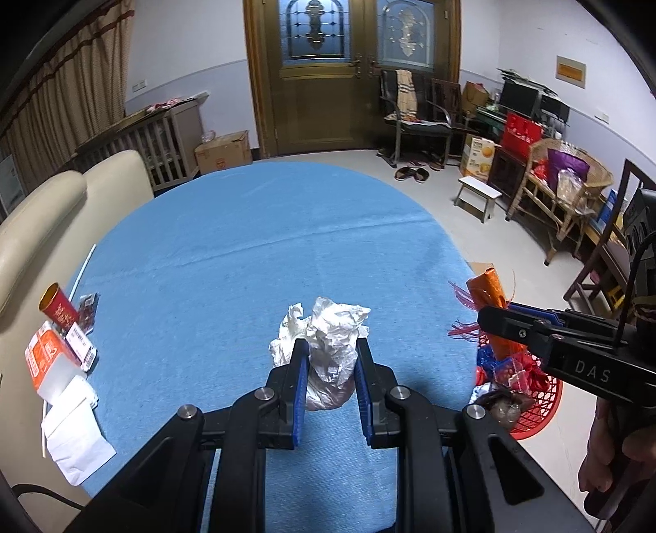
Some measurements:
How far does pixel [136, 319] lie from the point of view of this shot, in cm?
About 30.6 cm
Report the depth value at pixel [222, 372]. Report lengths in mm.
About 256 mm
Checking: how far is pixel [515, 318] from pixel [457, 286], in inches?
About 8.4 in
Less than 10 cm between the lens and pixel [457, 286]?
Nope
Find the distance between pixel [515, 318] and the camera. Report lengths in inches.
About 4.8 in
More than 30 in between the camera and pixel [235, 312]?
Nope
